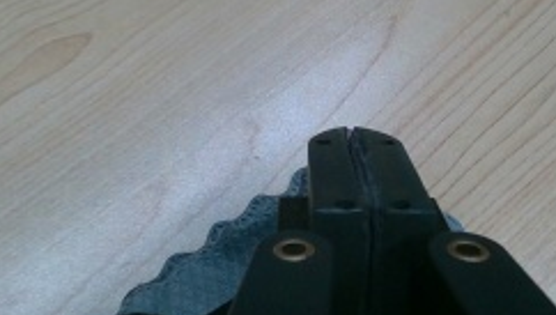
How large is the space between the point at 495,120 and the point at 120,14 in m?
0.129

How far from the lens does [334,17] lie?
0.566 feet

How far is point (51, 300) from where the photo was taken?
131 mm

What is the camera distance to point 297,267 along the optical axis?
71 mm

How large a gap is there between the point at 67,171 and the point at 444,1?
0.140 meters

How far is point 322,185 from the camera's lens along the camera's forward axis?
0.092 meters

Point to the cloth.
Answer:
(205, 270)

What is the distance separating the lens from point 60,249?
0.136 metres

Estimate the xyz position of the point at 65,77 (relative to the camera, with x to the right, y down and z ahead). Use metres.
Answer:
(-0.066, -0.025, 0.157)

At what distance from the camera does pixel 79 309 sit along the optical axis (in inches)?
5.14

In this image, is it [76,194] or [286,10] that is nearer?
[76,194]

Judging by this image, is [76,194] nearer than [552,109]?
Yes

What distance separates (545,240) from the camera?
144 mm

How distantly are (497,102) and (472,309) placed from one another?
11.8 cm

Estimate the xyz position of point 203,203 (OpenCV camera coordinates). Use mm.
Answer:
(-21, 13, 143)

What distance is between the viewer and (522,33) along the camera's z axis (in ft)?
0.573

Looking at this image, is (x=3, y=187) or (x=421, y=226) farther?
(x=3, y=187)

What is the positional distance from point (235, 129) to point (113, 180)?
38mm
